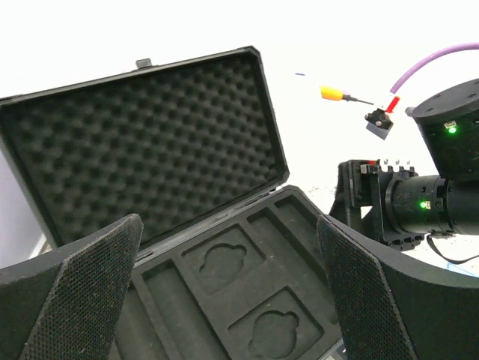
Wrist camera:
Sideways move to line up with the foam-lined lid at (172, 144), please. Report lengths in centimetres. Round it. Spell it out.
=> Left nine centimetres.
What forward distance along the gripper's pointing direction separates the fingertips from the foam-lined lid (centimetres)? Round it. Spell it out.
=> Twenty-two centimetres.
